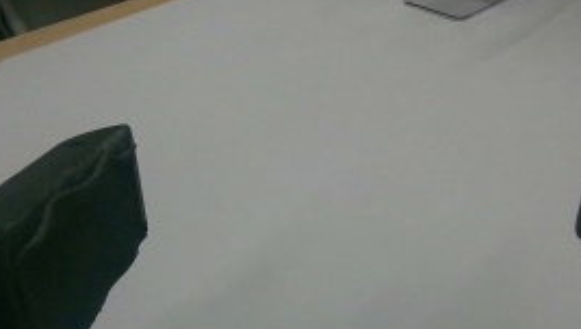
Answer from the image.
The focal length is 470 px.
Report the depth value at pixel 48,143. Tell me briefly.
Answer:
Pixel 48,143 sits 27.7 cm from the camera.
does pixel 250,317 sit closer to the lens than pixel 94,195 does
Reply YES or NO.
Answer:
NO
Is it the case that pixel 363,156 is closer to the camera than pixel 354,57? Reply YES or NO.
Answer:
YES
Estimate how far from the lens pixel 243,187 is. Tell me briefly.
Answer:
The distance from the camera to pixel 243,187 is 23.0 cm.
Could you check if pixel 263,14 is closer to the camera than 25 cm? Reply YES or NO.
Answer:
NO
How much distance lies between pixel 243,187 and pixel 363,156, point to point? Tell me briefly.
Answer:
The Euclidean distance from pixel 243,187 to pixel 363,156 measures 6.2 cm.
